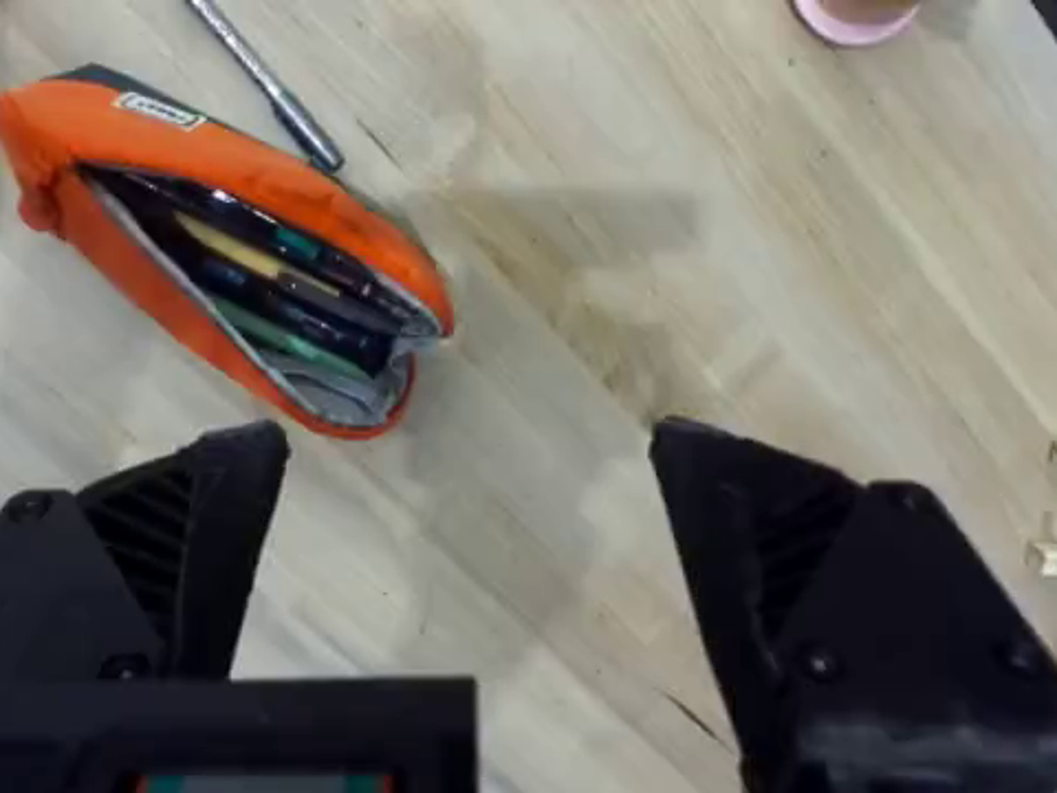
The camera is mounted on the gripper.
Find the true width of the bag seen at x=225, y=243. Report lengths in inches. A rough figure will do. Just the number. 4
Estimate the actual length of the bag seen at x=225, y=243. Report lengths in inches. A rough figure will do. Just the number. 9
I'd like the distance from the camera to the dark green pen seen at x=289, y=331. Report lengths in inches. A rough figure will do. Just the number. 16
